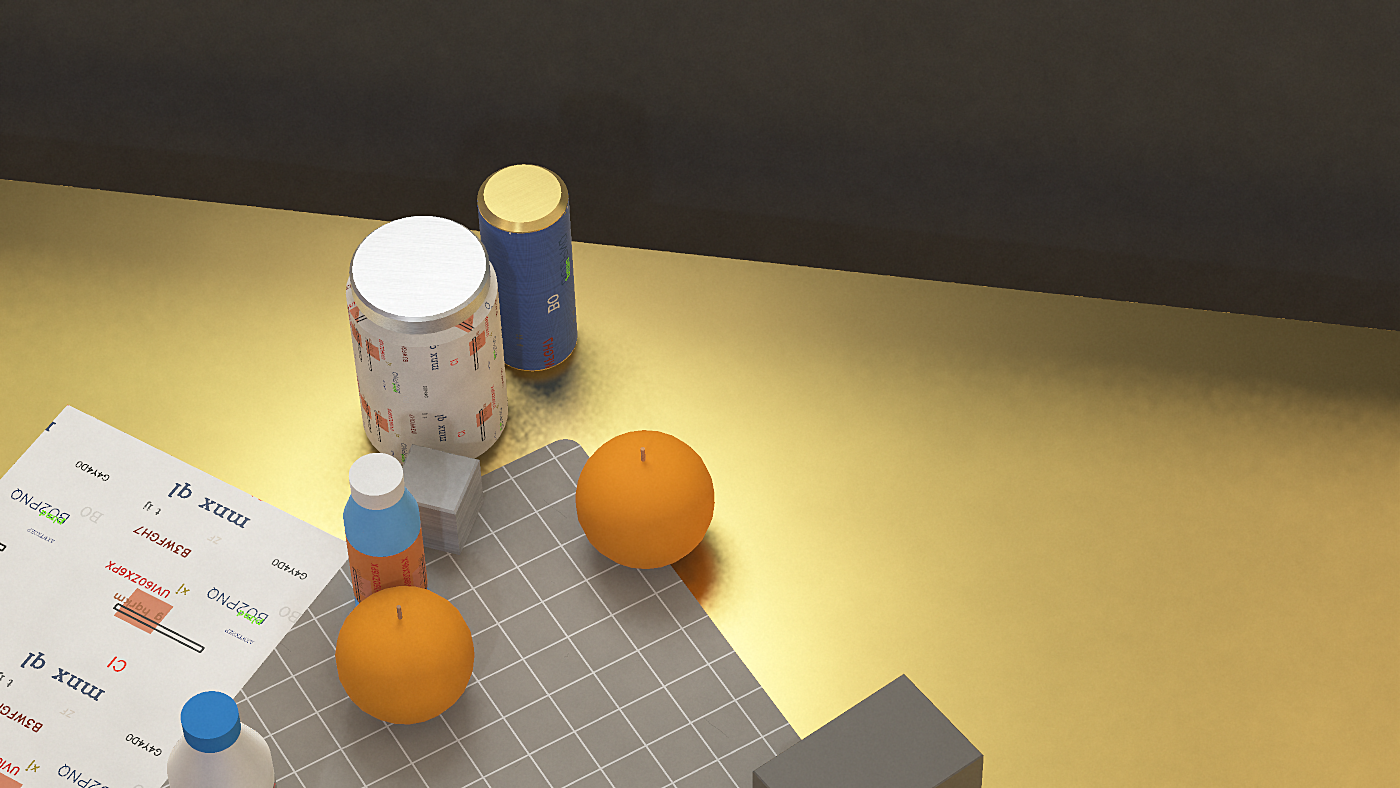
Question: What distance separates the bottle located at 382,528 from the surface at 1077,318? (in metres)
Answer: 0.47

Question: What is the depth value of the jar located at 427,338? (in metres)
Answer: 2.26

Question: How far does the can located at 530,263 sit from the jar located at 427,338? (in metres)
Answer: 0.09

